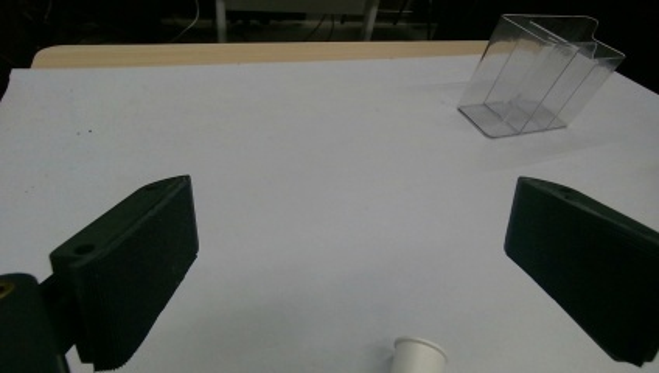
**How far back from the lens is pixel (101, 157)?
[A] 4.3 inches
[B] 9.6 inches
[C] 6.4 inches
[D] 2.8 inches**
B

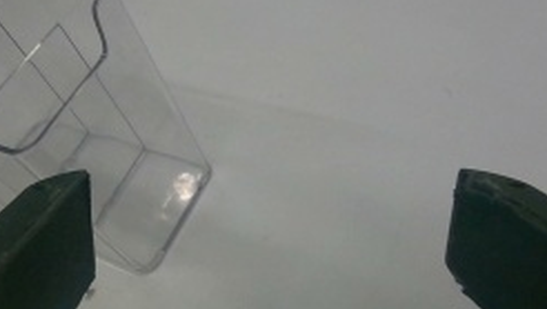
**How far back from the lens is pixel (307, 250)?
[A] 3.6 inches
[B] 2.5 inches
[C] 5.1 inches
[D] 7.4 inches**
D

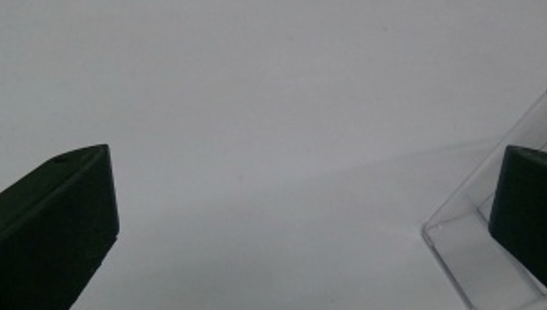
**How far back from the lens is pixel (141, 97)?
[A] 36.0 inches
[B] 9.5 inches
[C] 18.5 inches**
B

